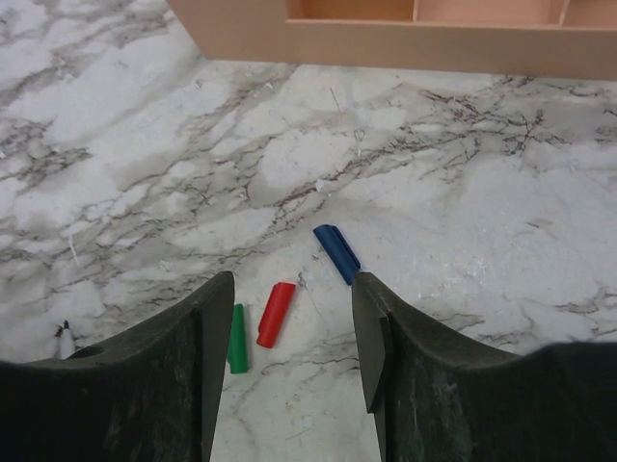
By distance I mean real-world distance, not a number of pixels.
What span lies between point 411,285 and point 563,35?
0.543 feet

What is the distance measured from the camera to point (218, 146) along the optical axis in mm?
280

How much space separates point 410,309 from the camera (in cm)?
10.3

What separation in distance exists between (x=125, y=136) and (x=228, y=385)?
0.677 ft

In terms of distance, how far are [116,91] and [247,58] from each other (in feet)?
0.38

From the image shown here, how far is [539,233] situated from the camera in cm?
22.3

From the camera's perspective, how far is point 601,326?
0.676ft

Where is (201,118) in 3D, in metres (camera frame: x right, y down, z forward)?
(-0.083, -0.087, 0.289)

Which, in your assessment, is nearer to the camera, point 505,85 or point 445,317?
point 445,317

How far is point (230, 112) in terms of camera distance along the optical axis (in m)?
0.28

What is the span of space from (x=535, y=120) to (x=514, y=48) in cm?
4.7

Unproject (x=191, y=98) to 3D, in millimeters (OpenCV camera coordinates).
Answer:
(-93, -105, 295)

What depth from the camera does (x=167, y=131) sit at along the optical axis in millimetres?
292

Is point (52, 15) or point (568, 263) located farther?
point (52, 15)

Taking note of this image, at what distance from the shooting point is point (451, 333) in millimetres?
86

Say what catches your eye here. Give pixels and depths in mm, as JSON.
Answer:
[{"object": "green cap", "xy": [237, 338], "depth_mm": 236}, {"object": "blue cap", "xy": [336, 254], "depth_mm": 234}, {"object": "red cap", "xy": [276, 314], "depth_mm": 235}]

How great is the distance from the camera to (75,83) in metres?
0.32
